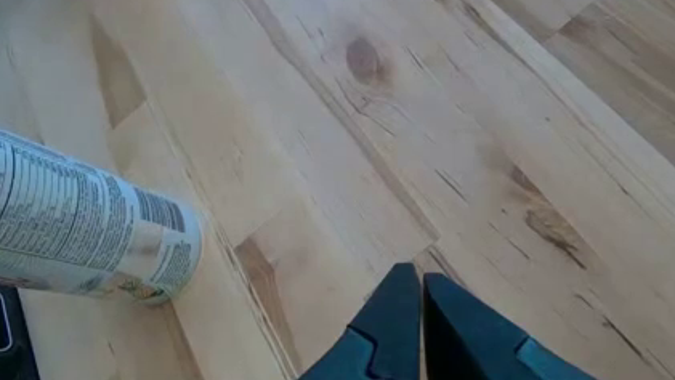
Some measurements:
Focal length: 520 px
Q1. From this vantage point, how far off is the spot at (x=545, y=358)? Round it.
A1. 0.07 meters

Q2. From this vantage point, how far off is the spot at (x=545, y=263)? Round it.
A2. 0.20 meters

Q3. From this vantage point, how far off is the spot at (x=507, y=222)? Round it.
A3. 0.21 meters

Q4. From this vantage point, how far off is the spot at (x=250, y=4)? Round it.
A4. 0.32 meters

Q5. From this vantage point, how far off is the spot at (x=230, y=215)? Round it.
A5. 0.28 meters

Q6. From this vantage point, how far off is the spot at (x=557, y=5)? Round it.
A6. 0.23 meters

